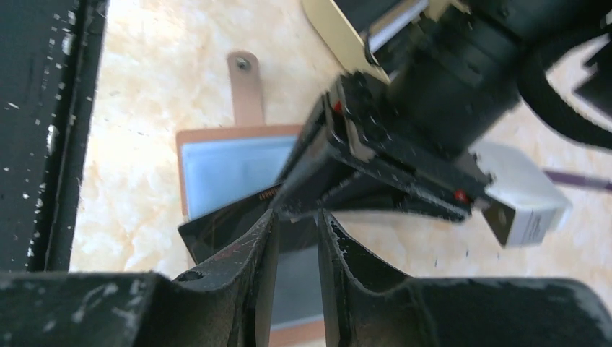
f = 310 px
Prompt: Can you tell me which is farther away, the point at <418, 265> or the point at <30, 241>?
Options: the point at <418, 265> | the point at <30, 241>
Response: the point at <418, 265>

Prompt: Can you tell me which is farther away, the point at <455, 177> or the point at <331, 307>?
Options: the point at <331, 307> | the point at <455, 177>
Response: the point at <455, 177>

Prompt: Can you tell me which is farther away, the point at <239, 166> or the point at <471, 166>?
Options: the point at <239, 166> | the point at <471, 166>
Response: the point at <239, 166>

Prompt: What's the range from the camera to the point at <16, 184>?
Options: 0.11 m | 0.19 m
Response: 0.19 m

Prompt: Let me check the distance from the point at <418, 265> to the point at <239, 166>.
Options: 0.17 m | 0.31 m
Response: 0.17 m

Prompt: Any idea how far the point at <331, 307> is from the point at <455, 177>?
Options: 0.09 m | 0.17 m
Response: 0.09 m

